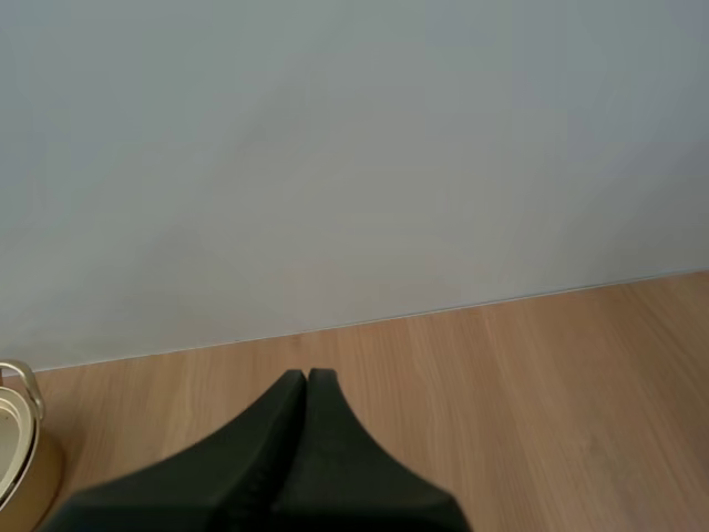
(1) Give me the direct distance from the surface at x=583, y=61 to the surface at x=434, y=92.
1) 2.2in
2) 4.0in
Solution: 2) 4.0in
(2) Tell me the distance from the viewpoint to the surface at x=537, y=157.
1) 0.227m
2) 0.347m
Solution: 2) 0.347m
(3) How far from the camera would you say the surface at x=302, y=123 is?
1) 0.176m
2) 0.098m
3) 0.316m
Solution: 3) 0.316m
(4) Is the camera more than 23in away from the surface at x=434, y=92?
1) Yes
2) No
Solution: 2) No
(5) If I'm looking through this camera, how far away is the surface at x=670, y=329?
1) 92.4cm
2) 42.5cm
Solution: 2) 42.5cm
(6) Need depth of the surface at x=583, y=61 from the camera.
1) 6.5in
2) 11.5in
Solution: 2) 11.5in
